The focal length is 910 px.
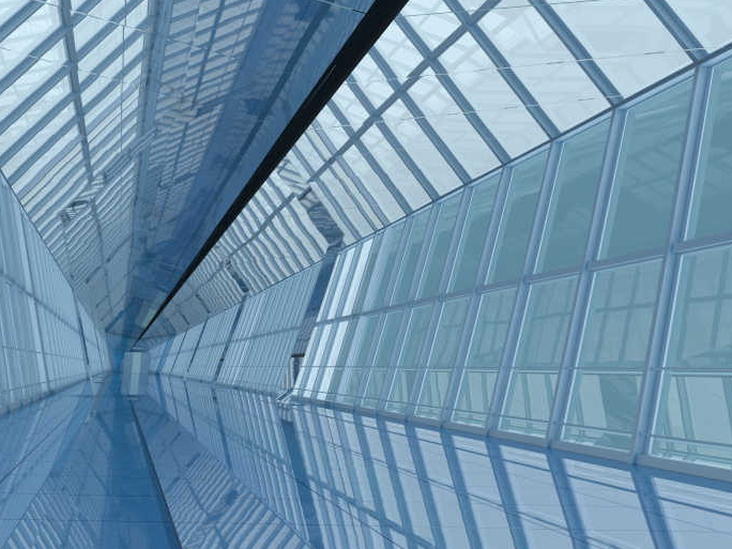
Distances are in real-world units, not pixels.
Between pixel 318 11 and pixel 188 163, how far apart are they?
7.09 m

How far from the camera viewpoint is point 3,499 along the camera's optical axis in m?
5.40

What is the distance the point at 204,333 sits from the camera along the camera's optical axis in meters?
61.4

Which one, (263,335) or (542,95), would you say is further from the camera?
(263,335)

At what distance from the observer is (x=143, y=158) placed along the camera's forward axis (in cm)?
1446

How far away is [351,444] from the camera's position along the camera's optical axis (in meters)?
11.0

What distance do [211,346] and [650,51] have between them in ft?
176

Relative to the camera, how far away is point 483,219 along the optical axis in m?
37.4

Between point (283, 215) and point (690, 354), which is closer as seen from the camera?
point (283, 215)

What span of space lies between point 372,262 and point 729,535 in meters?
36.9

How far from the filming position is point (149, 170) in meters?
15.3

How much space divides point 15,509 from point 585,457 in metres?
7.21

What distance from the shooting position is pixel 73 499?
219 inches

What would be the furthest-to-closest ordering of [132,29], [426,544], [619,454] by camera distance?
[619,454]
[132,29]
[426,544]

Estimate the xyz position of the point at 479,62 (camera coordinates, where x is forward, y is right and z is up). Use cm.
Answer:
(929, 120, 217)

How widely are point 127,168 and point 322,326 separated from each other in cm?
989

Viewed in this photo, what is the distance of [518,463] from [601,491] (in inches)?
84.3

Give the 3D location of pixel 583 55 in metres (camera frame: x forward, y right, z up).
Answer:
(9.73, 2.36, 2.34)

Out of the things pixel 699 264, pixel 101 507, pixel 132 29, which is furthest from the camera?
pixel 699 264

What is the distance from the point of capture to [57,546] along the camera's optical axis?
13.6ft

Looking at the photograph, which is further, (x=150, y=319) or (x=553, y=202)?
(x=150, y=319)

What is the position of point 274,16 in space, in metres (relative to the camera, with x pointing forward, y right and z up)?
(7.69, -0.79, 2.23)

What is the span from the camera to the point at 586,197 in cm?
3868
